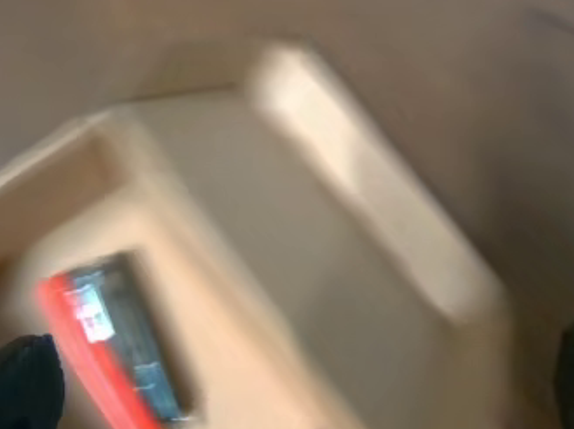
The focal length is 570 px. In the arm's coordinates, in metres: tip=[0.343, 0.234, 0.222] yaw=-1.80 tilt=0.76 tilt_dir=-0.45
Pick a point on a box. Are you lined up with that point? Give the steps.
Box: pixel (325, 295)
Where the gripper would land if lowered straight down: (212, 358)
Error right in the image ≈ 0.048 m
Error up in the image ≈ 0.030 m
Image right, in the arm's axes = (cos(yaw), sin(yaw)) = (cos(-1.80), sin(-1.80)) = (-0.227, -0.974)
Image up, in the arm's axes = (-sin(yaw), cos(yaw)) = (0.974, -0.227)
Move = error right × image right + error up × image up = 0.048 × (-0.227, -0.974) + 0.030 × (0.974, -0.227) = (0.018, -0.054) m
Target = tip + move = (0.343, 0.234) + (0.018, -0.054) = (0.361, 0.180) m
Distance to move = √(0.018² + (-0.054)²) = 0.057 m
Lined up (within 0.02 m)? 0.057 ≥ 0.02, so no
